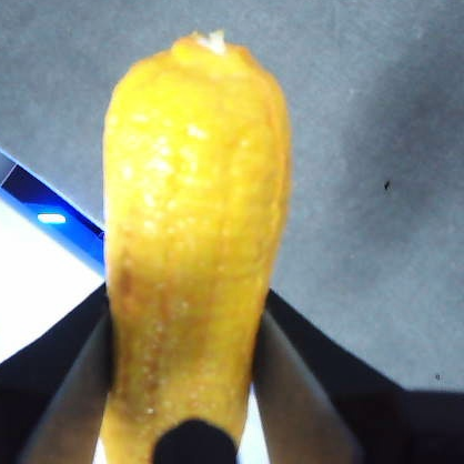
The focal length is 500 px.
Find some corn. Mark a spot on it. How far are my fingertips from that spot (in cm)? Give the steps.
Where the fingertips would meet: at (188, 292), depth ≈ 13.4 cm
Corn: at (195, 242), depth ≈ 9.4 cm
Ahead = object depth - fingertip depth = 9.4 - 13.4 = -4.0 cm
Right of the fingertips ≈ 0.1 cm
Down from the fingertips ≈ -1.7 cm
Total distance = √(ahead² + right² + down²) = √((-4.0)² + 0.1² + (-1.7)²) = 4.3 cm
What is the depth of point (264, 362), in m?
0.110
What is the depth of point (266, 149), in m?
0.094
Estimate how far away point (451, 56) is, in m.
0.311
